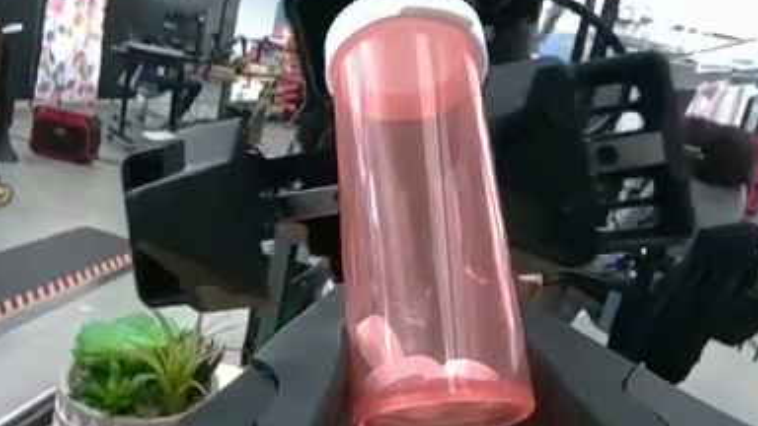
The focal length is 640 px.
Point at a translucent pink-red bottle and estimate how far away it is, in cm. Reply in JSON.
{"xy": [441, 377], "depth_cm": 7.9}
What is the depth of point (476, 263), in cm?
8.8
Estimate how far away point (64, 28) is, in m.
5.16
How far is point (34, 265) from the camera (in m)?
3.06
